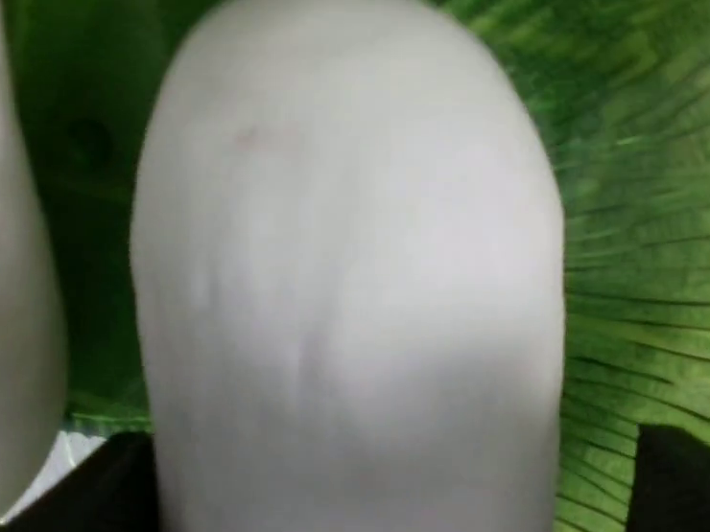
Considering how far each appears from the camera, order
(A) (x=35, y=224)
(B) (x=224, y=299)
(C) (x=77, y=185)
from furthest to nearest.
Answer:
(C) (x=77, y=185), (A) (x=35, y=224), (B) (x=224, y=299)

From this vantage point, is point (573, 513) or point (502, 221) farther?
point (573, 513)

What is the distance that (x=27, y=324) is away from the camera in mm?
126

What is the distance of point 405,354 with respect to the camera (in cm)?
8.9

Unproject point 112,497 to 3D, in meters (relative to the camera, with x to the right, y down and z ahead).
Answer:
(-0.028, 0.026, 0.100)

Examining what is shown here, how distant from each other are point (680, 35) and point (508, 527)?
0.235 feet

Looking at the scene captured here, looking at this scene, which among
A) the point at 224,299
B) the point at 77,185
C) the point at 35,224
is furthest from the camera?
the point at 77,185

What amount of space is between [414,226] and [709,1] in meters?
0.061

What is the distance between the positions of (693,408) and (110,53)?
0.350 ft

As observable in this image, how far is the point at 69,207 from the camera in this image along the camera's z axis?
0.492ft

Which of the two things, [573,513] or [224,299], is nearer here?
[224,299]

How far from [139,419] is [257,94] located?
0.292 feet

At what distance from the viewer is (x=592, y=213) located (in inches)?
5.28

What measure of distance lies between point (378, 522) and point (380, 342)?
21 millimetres

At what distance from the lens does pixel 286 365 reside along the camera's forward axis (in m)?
0.087

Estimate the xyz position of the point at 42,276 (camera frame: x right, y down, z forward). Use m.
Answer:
(-0.046, 0.002, 0.128)

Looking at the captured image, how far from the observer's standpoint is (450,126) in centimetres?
9.3

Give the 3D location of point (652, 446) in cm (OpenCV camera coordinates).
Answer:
(3.7, 2.2, 10.7)

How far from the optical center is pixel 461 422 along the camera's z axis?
93 mm

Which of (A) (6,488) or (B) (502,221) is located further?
(A) (6,488)

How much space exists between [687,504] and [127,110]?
10.3 cm

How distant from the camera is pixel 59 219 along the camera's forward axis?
0.495ft

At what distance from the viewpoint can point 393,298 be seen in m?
0.088
